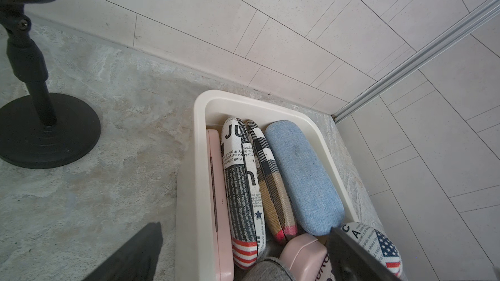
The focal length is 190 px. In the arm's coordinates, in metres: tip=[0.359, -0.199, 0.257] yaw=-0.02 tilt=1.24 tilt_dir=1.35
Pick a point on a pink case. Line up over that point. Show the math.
Pink case: at (221, 224)
Where the gripper would land: (153, 271)
Error right in the image ≈ 0.038 m
Error up in the image ≈ 0.032 m
Image right, in the arm's axes = (cos(yaw), sin(yaw)) = (cos(-0.02), sin(-0.02)) = (1.000, -0.020)
Image up, in the arm's axes = (-sin(yaw), cos(yaw)) = (0.020, 1.000)
Move = error right × image right + error up × image up = 0.038 × (1.000, -0.020) + 0.032 × (0.020, 1.000) = (0.039, 0.031) m
Target = tip + move = (0.359, -0.199) + (0.039, 0.031) = (0.398, -0.168) m
Length of the move = √(0.039² + 0.031²) = 0.050 m
Already lined up (within 0.02 m)? 0.050 ≥ 0.02, so no
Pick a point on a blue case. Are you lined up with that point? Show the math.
Blue case: at (316, 203)
Where the gripper would land: (153, 271)
Error right in the image ≈ 0.164 m
Error up in the image ≈ 0.066 m
Image right, in the arm's axes = (cos(yaw), sin(yaw)) = (cos(-0.02), sin(-0.02)) = (1.000, -0.020)
Image up, in the arm's axes = (-sin(yaw), cos(yaw)) = (0.020, 1.000)
Move = error right × image right + error up × image up = 0.164 × (1.000, -0.020) + 0.066 × (0.020, 1.000) = (0.165, 0.063) m
Target = tip + move = (0.359, -0.199) + (0.165, 0.063) = (0.524, -0.136) m
Length of the move = √(0.165² + 0.063²) = 0.177 m
Lined up (within 0.02 m)? 0.177 ≥ 0.02, so no
